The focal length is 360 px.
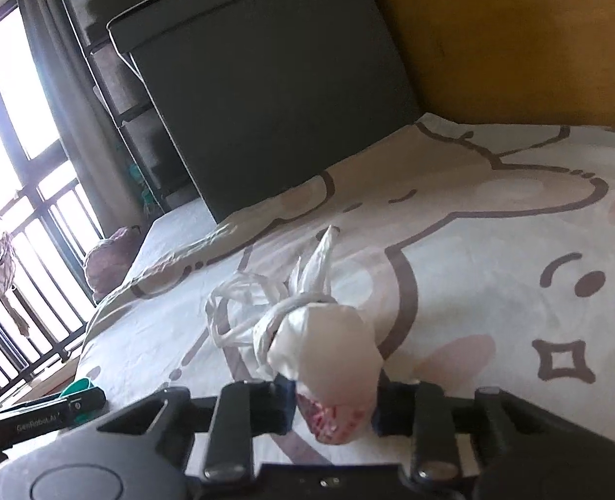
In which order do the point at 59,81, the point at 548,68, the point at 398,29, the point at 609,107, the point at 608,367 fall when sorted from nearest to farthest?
the point at 608,367 → the point at 609,107 → the point at 548,68 → the point at 398,29 → the point at 59,81

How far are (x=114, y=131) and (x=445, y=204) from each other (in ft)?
5.551

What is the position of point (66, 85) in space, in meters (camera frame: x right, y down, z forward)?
(-1.191, -0.822, 1.368)

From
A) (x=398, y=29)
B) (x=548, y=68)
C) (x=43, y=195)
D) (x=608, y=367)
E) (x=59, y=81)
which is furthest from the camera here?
(x=43, y=195)

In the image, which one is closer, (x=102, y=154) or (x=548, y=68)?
(x=548, y=68)

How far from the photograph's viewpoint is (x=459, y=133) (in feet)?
1.490

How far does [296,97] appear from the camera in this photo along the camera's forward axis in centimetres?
46.6

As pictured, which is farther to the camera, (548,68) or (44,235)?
(44,235)

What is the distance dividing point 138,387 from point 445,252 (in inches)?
10.34

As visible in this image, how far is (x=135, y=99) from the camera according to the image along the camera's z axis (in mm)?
1054

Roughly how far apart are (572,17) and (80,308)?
2.333 m

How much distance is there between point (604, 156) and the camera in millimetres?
233

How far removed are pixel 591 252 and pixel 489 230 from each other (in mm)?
81

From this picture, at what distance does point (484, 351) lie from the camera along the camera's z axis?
0.508ft

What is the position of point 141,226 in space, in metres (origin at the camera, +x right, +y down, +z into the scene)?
(-0.782, -0.118, 1.595)

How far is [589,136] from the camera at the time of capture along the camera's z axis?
264 millimetres

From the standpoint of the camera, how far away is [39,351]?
1798 mm

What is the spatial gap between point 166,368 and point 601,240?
0.329 metres

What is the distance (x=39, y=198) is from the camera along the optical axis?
5.294 feet

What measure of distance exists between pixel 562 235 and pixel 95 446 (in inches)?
10.05

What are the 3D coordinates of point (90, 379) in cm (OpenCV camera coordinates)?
(-22.8, 12.8, 31.3)

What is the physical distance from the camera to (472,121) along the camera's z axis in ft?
1.464

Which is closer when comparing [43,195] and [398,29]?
[398,29]
